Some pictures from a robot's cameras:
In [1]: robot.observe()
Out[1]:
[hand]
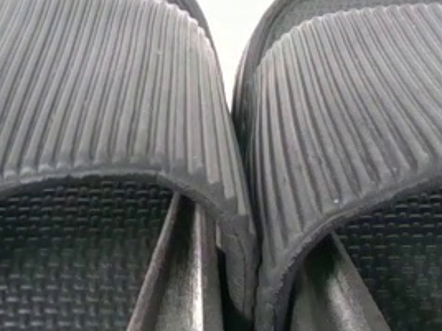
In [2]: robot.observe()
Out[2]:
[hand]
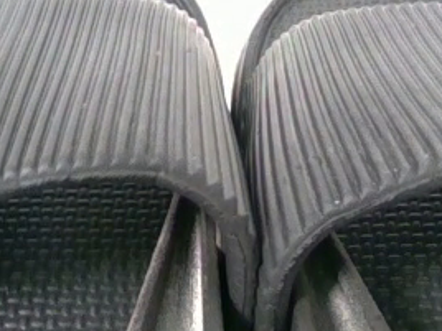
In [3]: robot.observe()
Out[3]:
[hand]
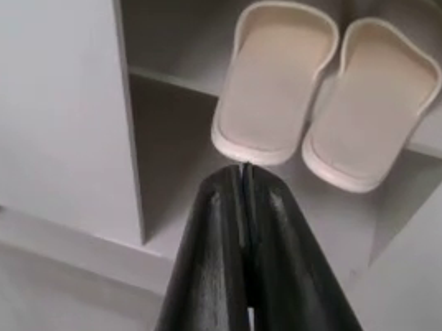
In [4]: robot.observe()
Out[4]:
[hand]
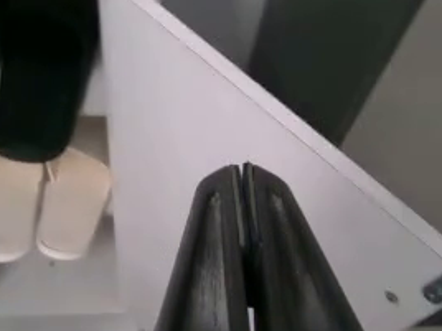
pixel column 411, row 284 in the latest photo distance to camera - 29cm
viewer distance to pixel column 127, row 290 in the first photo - 12cm
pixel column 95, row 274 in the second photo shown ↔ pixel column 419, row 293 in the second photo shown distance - 7cm
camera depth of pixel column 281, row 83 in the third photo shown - 50cm
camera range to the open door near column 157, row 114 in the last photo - 40cm
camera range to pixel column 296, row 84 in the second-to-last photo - 50cm
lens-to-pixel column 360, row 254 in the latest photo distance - 31cm
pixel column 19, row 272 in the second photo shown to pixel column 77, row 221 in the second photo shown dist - 2cm
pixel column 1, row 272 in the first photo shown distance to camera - 12cm
